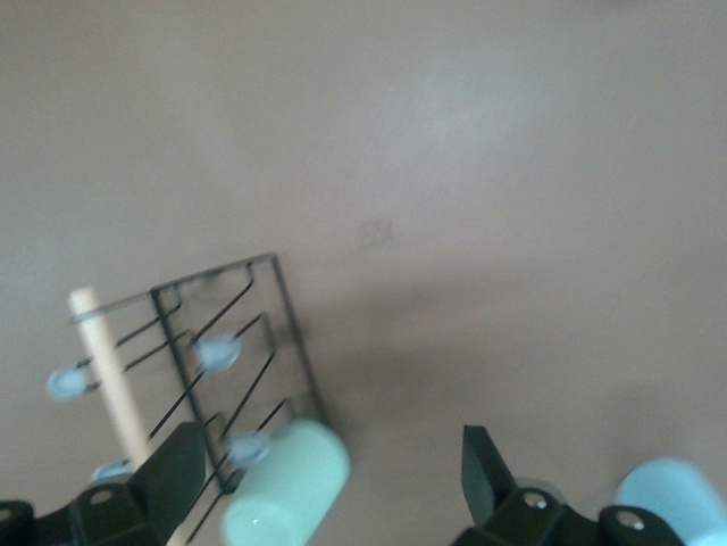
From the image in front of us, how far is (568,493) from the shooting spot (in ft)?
1.377

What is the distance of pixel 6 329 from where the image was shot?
18.05 inches

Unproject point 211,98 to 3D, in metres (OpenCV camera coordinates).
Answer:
(-0.141, -0.160, 0.398)

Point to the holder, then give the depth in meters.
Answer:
(216,353), 0.276 meters

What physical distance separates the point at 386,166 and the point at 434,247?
0.275 feet

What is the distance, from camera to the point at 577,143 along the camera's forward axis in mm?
371

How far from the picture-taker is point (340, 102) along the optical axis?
1.268ft

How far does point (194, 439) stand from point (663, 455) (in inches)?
17.24

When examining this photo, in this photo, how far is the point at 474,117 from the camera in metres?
0.376

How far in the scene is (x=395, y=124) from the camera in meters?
0.384

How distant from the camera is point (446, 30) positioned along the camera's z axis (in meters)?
0.368

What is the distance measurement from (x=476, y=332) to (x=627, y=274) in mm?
140

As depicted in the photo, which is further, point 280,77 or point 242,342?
point 242,342

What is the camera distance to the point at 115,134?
413 mm

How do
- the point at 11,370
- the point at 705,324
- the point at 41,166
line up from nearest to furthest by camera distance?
the point at 705,324 → the point at 41,166 → the point at 11,370

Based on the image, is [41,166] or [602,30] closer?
[602,30]

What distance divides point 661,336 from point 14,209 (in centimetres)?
62.9

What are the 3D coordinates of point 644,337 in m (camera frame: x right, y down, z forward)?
(0.248, 0.056, 0.389)
